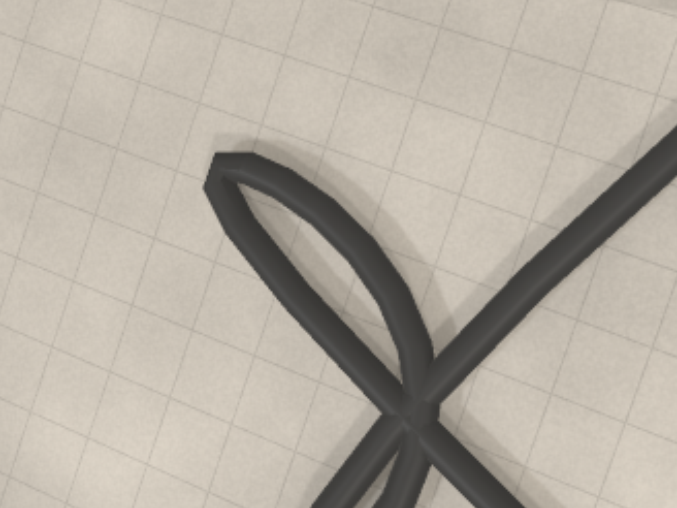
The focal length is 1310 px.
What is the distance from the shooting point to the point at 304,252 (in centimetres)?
24.3

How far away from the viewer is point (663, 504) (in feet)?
0.719

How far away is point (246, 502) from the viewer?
9.66 inches

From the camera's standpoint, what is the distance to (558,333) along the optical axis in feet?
0.742

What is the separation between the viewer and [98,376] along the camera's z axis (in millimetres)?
257
